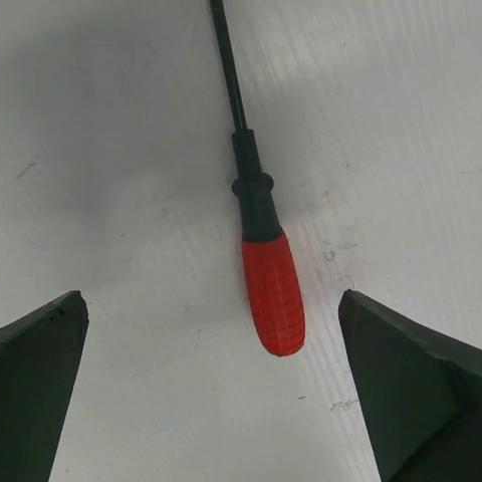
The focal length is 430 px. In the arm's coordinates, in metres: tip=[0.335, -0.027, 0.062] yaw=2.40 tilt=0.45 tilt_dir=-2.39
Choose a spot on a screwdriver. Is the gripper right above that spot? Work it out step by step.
Screwdriver: pixel (275, 300)
Spot straight below the gripper: (211, 246)
Gap right in the image ~ 0.025 m
Gap up in the image ~ -0.016 m
Image right, in the arm's axes = (cos(yaw), sin(yaw)) = (cos(2.40), sin(2.40)) = (-0.737, 0.675)
Image up, in the arm's axes = (-sin(yaw), cos(yaw)) = (-0.675, -0.737)
Move = gap right * image right + gap up * image up = 0.025 * (-0.737, 0.675) + (-0.016) * (-0.675, -0.737) = (-0.008, 0.029) m
Goal = tip + move = (0.335, -0.027) + (-0.008, 0.029) = (0.327, 0.002) m
Distance to move = sqrt((-0.008)**2 + 0.029**2) = 0.030 m
Lined up (within 0.02 m)? 0.030 >= 0.02, so no
